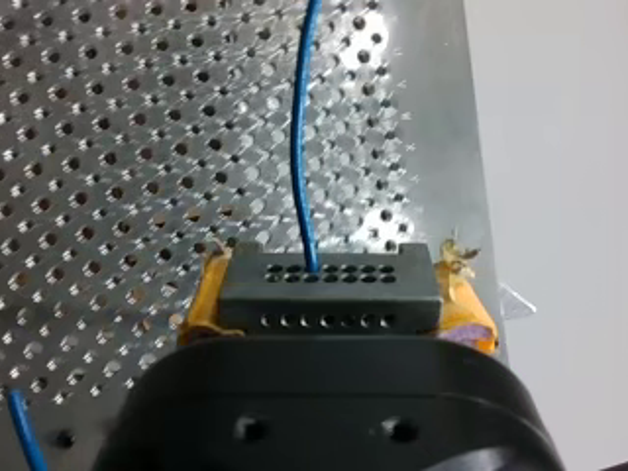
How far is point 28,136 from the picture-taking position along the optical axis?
1.168ft

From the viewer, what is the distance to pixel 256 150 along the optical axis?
1.236 ft

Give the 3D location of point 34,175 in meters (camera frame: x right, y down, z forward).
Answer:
(-0.164, -0.035, 0.355)

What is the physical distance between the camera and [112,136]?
360 mm

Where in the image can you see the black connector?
[322, 293]

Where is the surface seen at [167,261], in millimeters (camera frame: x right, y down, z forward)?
(-91, 17, 371)

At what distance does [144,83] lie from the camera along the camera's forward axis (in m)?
0.36

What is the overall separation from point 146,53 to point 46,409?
0.22 metres

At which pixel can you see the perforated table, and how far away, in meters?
(61, 148), 0.356 meters

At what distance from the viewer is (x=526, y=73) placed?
62.4 cm

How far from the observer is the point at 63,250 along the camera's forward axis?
0.36 m

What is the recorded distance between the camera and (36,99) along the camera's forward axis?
0.35 meters

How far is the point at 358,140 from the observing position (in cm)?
39.3

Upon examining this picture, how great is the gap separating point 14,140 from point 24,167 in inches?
0.64

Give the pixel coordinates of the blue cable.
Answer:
(299, 148)

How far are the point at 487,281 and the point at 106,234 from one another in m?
0.25

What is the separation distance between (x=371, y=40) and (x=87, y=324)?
0.831ft
